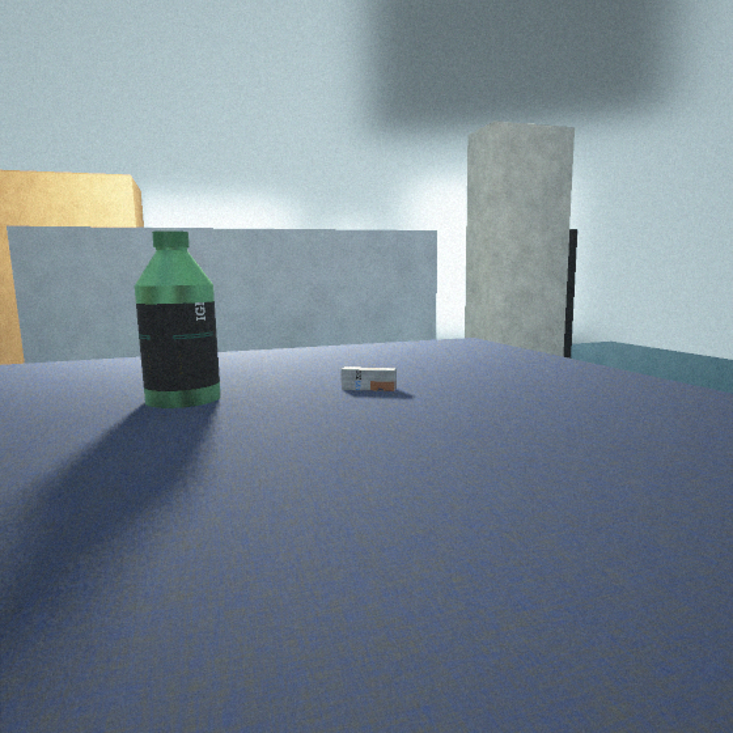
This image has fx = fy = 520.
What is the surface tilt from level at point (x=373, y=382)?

89°

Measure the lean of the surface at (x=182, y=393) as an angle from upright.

1°

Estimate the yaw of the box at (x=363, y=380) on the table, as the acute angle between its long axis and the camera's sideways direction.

13°

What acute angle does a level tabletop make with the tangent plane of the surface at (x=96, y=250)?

90°

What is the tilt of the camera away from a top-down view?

80°

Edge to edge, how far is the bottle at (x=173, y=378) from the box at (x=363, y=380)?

11.5 cm

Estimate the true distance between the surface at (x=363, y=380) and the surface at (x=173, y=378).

17.3 cm

